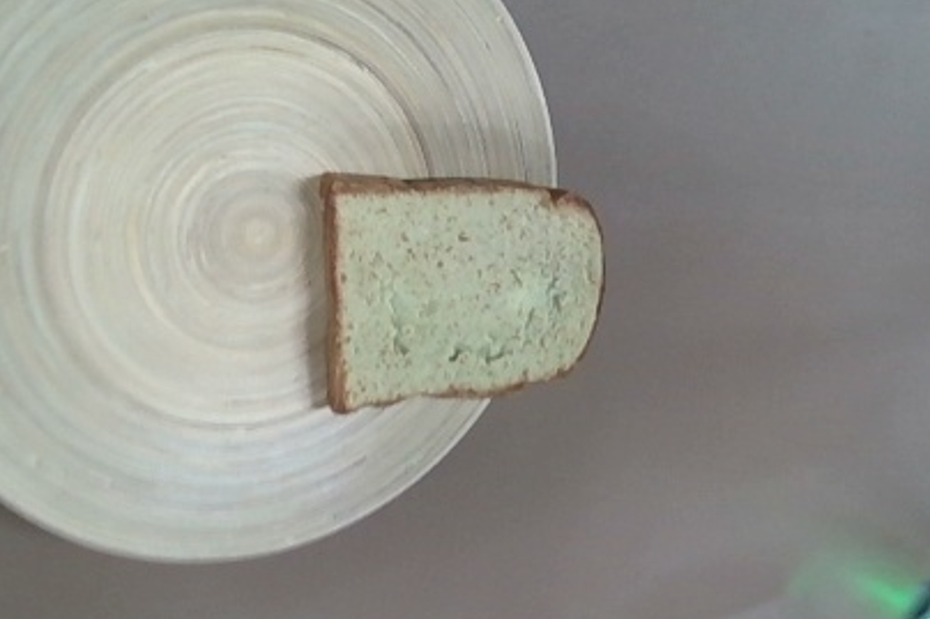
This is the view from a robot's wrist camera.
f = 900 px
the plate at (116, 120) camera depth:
352mm
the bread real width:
141mm
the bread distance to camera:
440mm
